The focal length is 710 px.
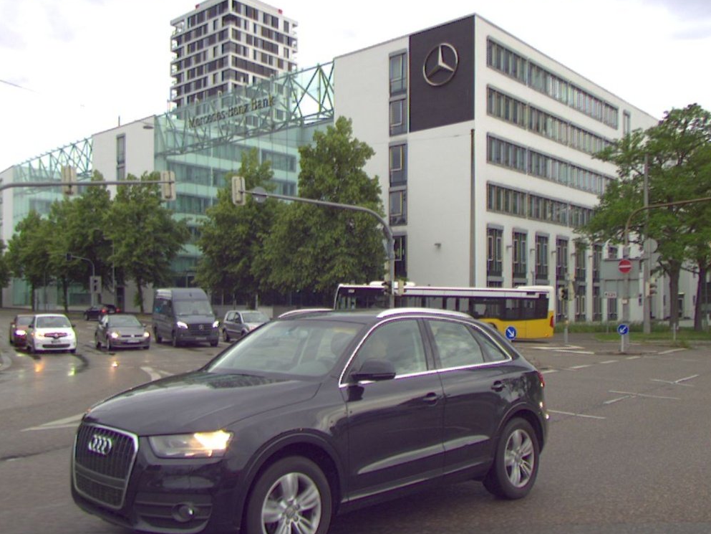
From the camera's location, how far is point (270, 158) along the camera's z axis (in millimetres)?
57858

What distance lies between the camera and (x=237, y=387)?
181 inches

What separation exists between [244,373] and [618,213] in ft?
156

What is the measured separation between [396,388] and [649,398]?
10132mm

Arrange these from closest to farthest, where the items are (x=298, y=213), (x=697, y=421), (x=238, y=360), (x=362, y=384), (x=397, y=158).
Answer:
1. (x=362, y=384)
2. (x=238, y=360)
3. (x=697, y=421)
4. (x=298, y=213)
5. (x=397, y=158)

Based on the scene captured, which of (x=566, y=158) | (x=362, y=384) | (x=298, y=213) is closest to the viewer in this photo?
(x=362, y=384)

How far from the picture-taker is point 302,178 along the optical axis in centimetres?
5084

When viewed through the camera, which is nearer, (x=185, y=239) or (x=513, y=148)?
(x=513, y=148)

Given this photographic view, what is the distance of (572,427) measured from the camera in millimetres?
10109

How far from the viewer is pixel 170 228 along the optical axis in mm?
70890

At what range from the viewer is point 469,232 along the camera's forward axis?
173 ft

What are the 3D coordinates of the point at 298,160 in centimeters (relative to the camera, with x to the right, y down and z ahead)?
(-404, -708, 4943)

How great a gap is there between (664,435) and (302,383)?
6.55 meters

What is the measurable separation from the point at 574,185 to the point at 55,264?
51235mm

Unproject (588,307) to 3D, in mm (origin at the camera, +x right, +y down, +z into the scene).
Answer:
(21108, 3590, 68041)

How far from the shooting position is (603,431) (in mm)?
9754

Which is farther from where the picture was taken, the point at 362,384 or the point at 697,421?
the point at 697,421

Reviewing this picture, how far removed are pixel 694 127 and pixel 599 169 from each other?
20.3 m

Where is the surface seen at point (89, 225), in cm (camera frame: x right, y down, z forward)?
(-2755, -414, 7109)

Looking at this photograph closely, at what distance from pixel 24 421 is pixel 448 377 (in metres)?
7.20

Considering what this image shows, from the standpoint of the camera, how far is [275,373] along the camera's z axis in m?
4.97

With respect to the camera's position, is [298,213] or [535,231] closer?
[298,213]

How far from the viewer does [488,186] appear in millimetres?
53975
